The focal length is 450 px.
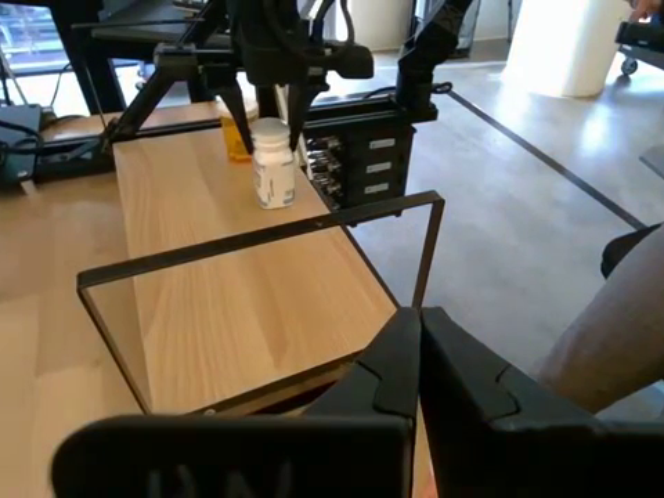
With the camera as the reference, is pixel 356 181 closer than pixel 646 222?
Yes

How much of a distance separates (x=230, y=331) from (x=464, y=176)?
209.2 centimetres

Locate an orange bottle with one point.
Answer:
(237, 133)

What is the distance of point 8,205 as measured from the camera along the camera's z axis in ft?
1.846

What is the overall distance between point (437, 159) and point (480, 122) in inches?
24.15

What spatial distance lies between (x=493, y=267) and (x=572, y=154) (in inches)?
48.54

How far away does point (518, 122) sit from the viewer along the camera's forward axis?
2.772 metres

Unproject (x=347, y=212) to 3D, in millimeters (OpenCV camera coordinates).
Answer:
(10, -21, 254)

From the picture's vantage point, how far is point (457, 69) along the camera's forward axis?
350.6cm

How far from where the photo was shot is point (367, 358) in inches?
2.99

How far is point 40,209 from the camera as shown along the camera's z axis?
1.827 feet

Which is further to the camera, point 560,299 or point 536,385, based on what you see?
point 560,299

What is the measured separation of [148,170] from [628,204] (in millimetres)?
2264

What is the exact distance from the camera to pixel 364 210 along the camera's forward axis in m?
0.257

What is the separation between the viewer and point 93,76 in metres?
0.927

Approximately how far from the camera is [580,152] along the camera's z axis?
2475 mm

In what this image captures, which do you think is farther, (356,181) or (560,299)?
(560,299)

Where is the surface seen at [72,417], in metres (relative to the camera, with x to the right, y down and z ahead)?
(-0.197, 0.129, 0.360)
